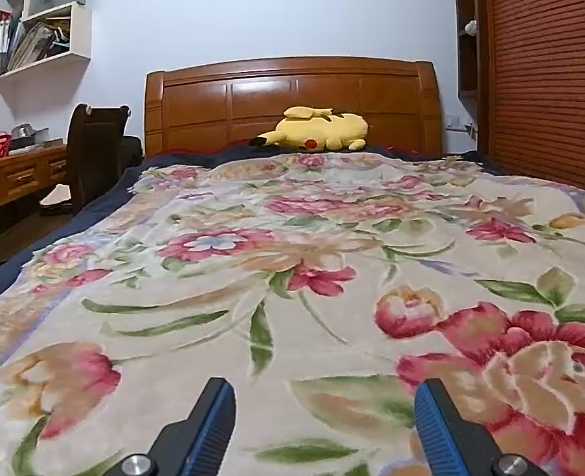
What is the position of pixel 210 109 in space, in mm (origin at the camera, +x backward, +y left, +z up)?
(-1841, 403, 624)

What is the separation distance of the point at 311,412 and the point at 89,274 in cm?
48.3

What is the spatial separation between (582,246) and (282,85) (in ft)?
5.198

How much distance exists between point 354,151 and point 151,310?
1376mm

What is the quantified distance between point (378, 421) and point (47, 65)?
2.211m

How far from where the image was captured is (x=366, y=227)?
0.744 meters

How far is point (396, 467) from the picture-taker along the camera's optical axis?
0.216 metres

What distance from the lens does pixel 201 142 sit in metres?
1.839

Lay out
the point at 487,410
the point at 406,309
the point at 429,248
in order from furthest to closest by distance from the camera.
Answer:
the point at 429,248, the point at 406,309, the point at 487,410

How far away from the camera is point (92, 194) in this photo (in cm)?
126.3

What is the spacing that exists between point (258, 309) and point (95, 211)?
85.4 centimetres

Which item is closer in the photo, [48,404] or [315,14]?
[48,404]

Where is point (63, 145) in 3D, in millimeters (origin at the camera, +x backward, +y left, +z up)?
(-1787, 1191, 506)

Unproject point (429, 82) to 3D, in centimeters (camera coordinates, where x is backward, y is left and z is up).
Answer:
(-189.7, -69.8, 83.8)

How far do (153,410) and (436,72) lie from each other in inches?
84.50

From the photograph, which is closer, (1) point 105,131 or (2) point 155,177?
(1) point 105,131

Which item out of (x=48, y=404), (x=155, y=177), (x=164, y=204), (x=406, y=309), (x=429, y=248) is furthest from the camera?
(x=155, y=177)

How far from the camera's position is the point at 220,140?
6.041ft

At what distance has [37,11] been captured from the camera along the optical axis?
1501 mm

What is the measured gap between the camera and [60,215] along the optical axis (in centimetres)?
140.0

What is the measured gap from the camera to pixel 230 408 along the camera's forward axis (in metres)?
0.108

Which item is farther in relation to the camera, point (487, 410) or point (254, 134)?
point (254, 134)

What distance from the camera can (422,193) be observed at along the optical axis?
105.7 centimetres
